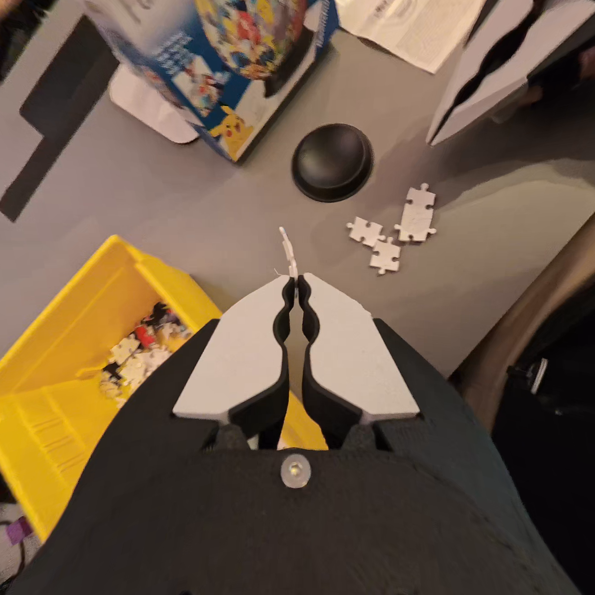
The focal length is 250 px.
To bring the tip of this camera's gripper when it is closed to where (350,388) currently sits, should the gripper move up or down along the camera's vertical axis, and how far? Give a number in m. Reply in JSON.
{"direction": "down", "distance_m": 0.036}

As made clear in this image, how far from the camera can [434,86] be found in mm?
267

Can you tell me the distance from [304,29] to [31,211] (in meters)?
0.44

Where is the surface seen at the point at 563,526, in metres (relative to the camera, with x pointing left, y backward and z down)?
(-0.194, -0.183, 0.167)

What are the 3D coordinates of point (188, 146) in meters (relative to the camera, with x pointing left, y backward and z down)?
(0.140, -0.321, -0.195)

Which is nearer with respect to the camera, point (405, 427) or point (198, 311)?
point (405, 427)

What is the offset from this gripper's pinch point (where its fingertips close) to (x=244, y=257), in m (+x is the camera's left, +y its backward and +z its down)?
(0.063, -0.153, -0.037)

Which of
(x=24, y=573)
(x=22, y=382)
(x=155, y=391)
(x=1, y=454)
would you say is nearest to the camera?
(x=24, y=573)

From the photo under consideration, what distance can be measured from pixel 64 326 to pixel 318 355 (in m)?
0.28

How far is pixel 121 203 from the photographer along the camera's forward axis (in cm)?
33.5

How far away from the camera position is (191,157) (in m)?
0.32

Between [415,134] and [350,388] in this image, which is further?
[415,134]

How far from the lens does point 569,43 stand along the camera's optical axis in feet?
0.52

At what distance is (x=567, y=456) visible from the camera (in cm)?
18.6

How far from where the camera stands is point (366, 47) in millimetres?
285

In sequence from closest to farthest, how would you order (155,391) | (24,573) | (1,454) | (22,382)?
1. (24,573)
2. (155,391)
3. (1,454)
4. (22,382)

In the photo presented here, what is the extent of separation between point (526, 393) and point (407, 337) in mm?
104

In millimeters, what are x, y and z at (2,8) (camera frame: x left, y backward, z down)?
(238, -202, -234)

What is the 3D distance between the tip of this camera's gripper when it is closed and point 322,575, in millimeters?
117

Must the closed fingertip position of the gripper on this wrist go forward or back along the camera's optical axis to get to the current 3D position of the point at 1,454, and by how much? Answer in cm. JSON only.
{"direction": "forward", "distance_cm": 7.5}

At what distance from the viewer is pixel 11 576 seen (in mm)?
338

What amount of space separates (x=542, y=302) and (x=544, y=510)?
0.567 feet

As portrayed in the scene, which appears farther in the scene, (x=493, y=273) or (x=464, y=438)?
(x=493, y=273)

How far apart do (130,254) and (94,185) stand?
0.20 m

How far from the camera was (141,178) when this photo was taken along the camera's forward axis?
1.088 ft

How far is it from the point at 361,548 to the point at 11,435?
34.6 centimetres

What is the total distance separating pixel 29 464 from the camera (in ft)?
0.74
